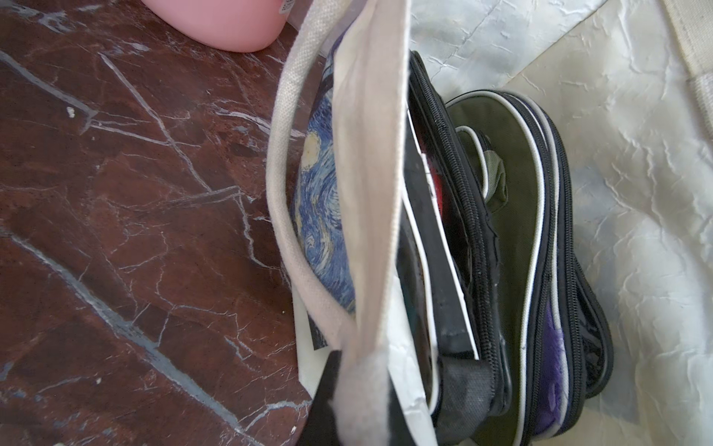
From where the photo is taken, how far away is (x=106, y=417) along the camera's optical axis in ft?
0.479

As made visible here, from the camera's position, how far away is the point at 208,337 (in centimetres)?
18.6

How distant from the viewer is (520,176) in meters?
0.160

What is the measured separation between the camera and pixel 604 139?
192mm

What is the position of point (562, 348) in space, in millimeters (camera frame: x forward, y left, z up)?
(137, -115, -65)

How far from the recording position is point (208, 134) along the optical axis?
24.0 cm

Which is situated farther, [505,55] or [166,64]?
[166,64]

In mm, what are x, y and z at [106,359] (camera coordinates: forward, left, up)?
(154, 154, -80)

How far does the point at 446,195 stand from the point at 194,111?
0.244 m

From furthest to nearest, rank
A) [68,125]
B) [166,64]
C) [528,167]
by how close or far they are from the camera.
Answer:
[166,64]
[68,125]
[528,167]

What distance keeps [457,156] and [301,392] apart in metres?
0.210

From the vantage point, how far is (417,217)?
0.127 meters

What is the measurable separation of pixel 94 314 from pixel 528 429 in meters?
0.267

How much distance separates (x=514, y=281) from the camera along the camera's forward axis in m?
0.148

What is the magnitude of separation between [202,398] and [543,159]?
26.8 cm

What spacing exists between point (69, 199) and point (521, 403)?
1.001ft

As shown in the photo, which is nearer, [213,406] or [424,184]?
[424,184]

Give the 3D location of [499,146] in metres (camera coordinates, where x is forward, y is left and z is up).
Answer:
(0.173, -0.100, 0.049)

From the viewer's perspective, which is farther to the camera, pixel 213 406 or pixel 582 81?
pixel 582 81

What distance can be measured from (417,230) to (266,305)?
15.6 cm

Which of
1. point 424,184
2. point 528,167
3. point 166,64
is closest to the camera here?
point 424,184

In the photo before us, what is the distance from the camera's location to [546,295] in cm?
14.1

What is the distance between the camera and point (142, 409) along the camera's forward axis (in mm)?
155
